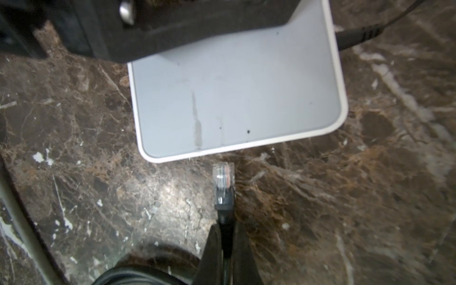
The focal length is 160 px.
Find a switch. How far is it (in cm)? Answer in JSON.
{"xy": [237, 99], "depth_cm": 7.9}
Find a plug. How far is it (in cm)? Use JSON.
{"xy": [224, 177], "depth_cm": 8.9}
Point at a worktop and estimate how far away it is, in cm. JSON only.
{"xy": [74, 173], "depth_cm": 12.2}
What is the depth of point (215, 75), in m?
0.081
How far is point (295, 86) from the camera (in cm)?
7.4
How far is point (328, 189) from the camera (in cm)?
8.9
